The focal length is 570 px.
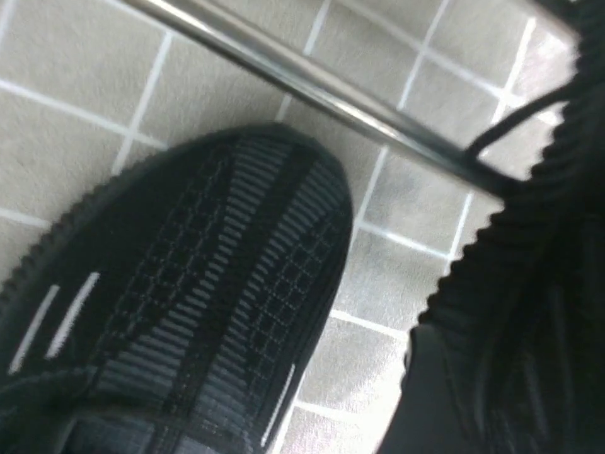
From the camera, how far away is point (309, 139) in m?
0.227

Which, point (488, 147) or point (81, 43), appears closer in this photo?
point (81, 43)

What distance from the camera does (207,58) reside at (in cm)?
21.6

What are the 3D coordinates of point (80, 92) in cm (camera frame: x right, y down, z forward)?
(-7.6, -4.6, 20.4)

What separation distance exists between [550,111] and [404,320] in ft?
0.395

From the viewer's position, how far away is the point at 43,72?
0.656 feet

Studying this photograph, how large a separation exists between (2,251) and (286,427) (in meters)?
0.127

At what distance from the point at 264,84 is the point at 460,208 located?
10.4 centimetres

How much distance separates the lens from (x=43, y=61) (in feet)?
0.655

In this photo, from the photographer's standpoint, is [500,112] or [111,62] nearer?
[111,62]

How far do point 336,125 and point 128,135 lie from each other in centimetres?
8.0

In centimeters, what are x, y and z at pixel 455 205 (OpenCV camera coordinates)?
(6.9, -1.0, 25.6)

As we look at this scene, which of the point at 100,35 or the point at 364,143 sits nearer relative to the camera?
the point at 100,35

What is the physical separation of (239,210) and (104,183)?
0.048m

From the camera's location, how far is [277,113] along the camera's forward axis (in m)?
0.226

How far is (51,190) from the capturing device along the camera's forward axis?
204 millimetres

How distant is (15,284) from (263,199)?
3.43 inches

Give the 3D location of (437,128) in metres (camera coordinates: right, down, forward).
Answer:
(0.059, -0.043, 0.249)

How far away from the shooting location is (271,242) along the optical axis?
0.212 meters

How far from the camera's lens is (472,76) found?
0.825 feet

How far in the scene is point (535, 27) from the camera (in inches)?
10.24
